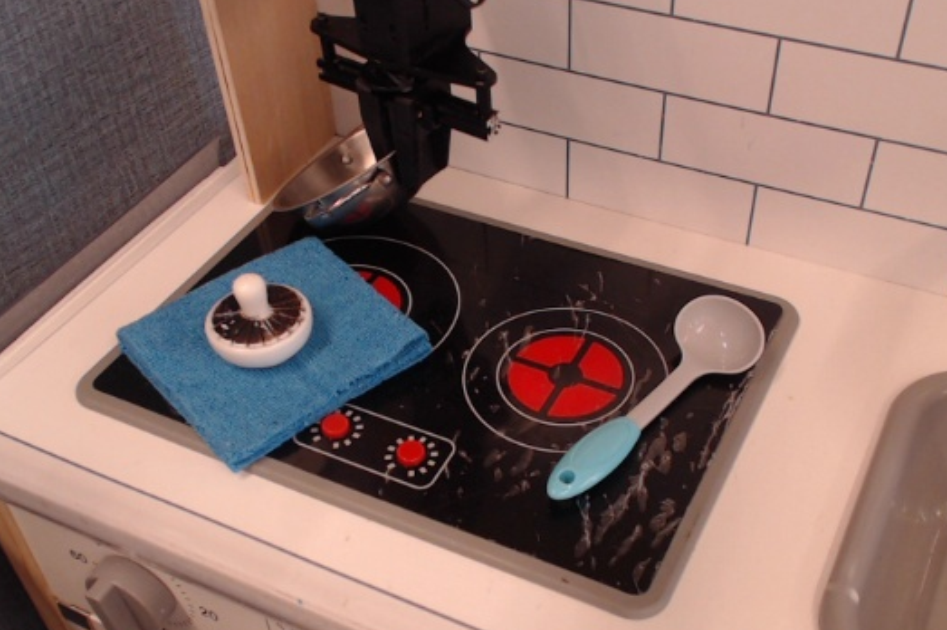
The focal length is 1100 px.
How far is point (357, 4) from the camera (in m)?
0.47
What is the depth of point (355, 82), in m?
0.50
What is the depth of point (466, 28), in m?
0.50
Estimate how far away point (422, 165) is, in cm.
50.8
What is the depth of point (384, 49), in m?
0.48
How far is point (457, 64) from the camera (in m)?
0.47
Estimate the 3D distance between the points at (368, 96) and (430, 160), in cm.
4.2
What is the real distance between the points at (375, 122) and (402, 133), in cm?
1.7
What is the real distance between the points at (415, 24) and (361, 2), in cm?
2.5
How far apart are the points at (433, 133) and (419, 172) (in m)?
0.02
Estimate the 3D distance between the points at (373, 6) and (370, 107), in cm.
5.0
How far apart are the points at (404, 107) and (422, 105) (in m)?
0.008
